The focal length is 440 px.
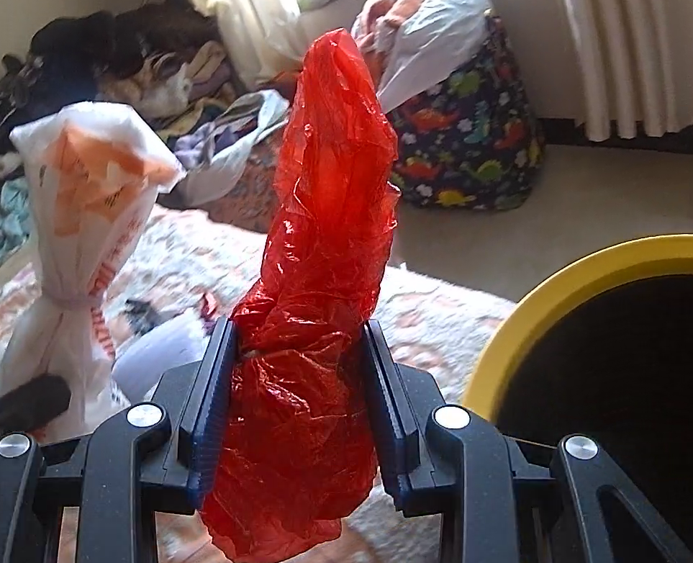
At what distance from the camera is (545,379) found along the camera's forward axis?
0.874 feet

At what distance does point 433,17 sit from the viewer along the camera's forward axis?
91.7 centimetres

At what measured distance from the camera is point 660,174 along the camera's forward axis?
1.018 m

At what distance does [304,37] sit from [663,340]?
173.8 centimetres

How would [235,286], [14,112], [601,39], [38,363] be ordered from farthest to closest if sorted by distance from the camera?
[14,112], [601,39], [235,286], [38,363]

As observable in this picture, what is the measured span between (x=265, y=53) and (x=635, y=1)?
137.7 cm

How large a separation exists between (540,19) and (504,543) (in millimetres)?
1352

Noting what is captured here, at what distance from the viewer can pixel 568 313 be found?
26.8cm

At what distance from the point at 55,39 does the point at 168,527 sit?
1.918 m

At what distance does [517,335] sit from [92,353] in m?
0.231

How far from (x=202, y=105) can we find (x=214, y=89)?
0.311ft

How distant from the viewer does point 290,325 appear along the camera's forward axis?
10.7cm

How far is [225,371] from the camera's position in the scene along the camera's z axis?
0.098 meters

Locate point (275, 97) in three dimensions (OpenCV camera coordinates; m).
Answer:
(-0.248, -0.661, 1.481)

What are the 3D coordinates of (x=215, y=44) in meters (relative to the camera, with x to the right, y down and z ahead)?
(-0.557, -1.023, 1.657)

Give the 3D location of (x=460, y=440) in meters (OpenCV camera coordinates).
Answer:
(0.021, 0.029, 0.074)

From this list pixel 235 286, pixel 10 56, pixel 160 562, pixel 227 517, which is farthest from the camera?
pixel 10 56

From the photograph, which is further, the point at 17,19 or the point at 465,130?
the point at 17,19

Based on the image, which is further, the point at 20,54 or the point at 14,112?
the point at 20,54

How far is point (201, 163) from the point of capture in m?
1.351

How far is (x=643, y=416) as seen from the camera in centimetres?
31.2

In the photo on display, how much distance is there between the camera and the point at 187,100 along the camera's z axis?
160.8 centimetres
